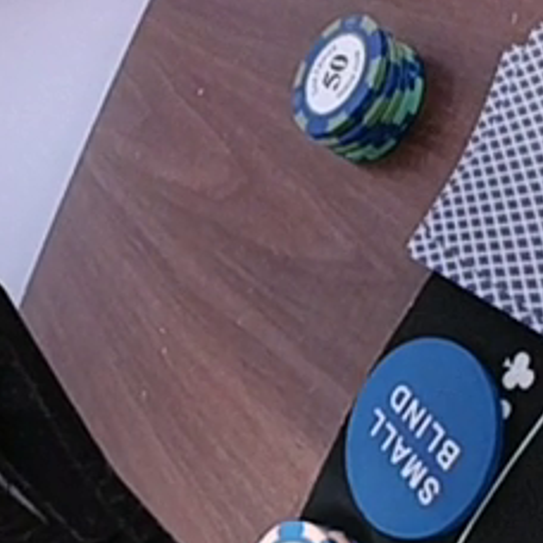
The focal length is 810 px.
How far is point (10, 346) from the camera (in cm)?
12.8
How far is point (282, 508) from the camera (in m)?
0.233
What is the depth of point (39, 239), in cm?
51.0
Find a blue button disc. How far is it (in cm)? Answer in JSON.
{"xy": [425, 427], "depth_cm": 18.7}
